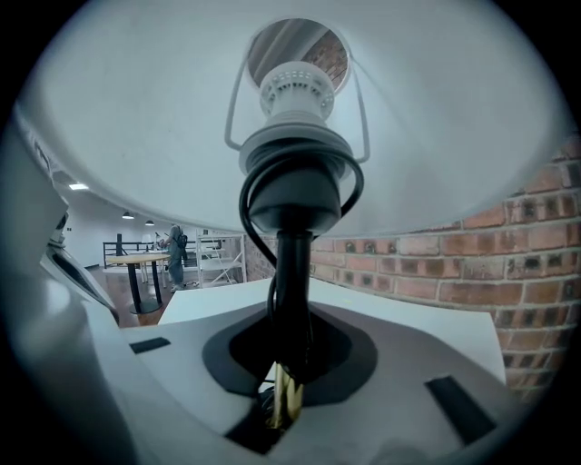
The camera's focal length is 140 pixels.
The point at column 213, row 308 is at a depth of 14 in.
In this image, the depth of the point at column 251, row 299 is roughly 17 in.
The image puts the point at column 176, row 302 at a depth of 14 in.
